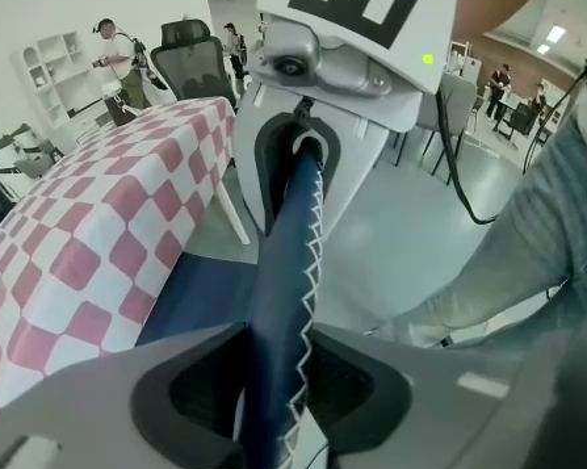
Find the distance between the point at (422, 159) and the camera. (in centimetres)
approximately 161.6 cm
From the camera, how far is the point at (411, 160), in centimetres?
approximately 159.9 cm
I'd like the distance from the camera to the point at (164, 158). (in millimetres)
approximately 331 mm
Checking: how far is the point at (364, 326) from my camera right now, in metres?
approximately 0.837 m
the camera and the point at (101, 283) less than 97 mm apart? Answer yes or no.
no
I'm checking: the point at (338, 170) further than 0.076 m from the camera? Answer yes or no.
yes
